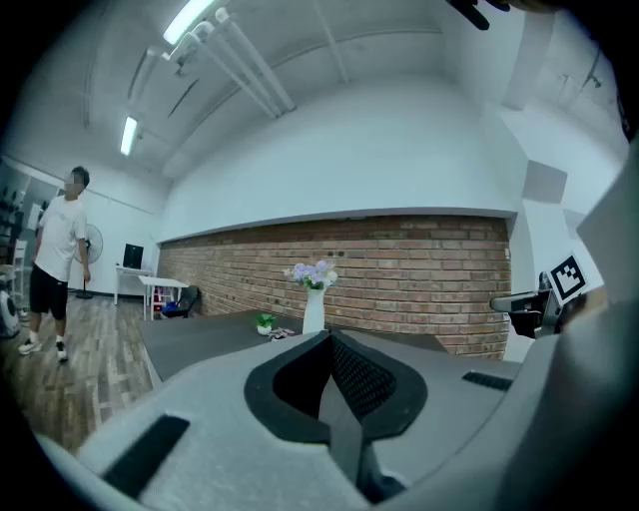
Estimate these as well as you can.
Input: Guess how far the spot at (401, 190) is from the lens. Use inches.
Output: 28.0 inches.
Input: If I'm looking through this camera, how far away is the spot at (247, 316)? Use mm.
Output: 842 millimeters.
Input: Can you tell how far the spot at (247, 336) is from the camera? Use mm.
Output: 570 millimeters.
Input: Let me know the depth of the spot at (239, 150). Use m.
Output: 1.400 meters.
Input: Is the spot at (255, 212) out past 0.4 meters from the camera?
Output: Yes.
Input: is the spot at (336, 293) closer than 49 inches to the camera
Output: Yes.
